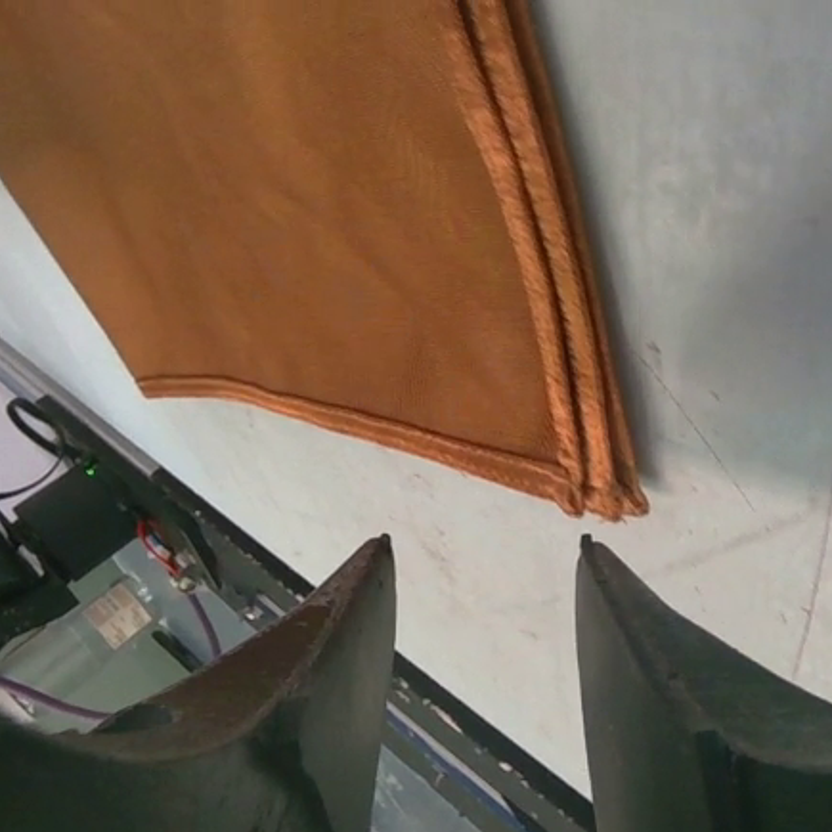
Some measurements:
[request] If the gripper moves 3 centimetres in the direction it points, is it still short of the cloth at (280, 163), or not?
A) Yes B) No
[reply] A
[request] Left or right of the claw is the cloth at (280, 163)?
A) right B) left
[reply] B
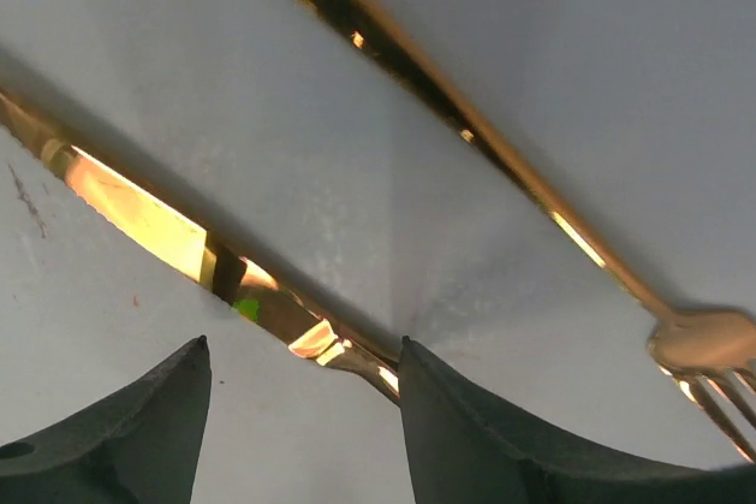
[request] Left or right of the claw is the golden knife at (178, 237)?
A) left B) right
[reply] A
